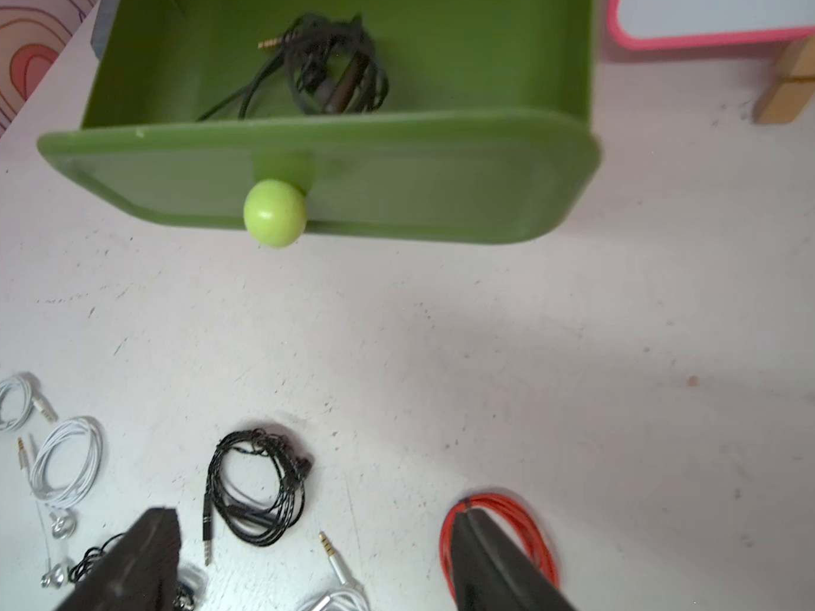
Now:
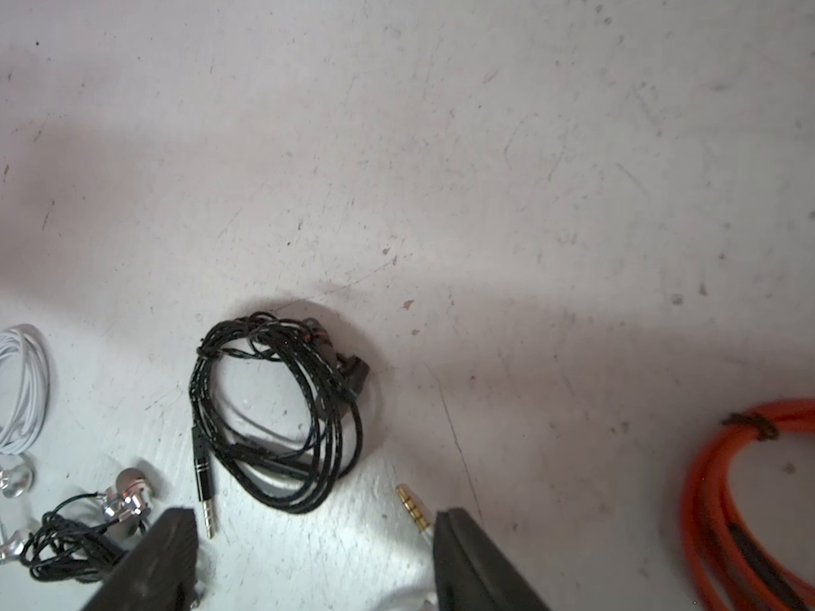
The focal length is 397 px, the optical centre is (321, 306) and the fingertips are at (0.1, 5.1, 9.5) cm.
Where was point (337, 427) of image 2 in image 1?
[292, 497]
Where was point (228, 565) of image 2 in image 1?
[214, 585]
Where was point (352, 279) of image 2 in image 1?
[308, 416]
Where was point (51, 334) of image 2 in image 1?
[108, 425]
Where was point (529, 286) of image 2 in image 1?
[390, 431]
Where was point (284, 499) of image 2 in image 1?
[255, 539]
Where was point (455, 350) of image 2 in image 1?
[355, 460]
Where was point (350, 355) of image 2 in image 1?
[303, 457]
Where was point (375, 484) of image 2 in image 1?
[308, 531]
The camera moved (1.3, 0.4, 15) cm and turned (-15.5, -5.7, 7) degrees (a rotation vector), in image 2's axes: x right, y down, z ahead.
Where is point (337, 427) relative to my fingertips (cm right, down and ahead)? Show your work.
Same point in image 1: (292, 497)
Lens distortion: small, but non-square pixels can throw off triangulation
Estimated depth ≈ 14.2 cm
Right of the camera ≈ 0.5 cm
Down from the camera ≈ 4.0 cm
Offset = (right, down, depth) - fingertips = (0.5, 4.0, 14.2) - (0.1, 5.1, 9.5) = (0.4, -1.1, 4.7) cm
If I closed now, would that point be between the fingertips? no
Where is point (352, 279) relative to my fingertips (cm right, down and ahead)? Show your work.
Same point in image 1: (308, 416)
Lens distortion: small, but non-square pixels can throw off triangulation
Estimated depth ≈ 15.5 cm
Right of the camera = (x - centre x) × depth / focal length = (352 - 321) × 15.5 / 397 = 1.2 cm
Down from the camera = (y - centre y) × depth / focal length = (279 - 306) × 15.5 / 397 = -1.1 cm
Offset = (right, down, depth) - fingertips = (1.2, -1.1, 15.5) - (0.1, 5.1, 9.5) = (1.1, -6.2, 6.0) cm
If I closed now, would that point be between the fingertips? no
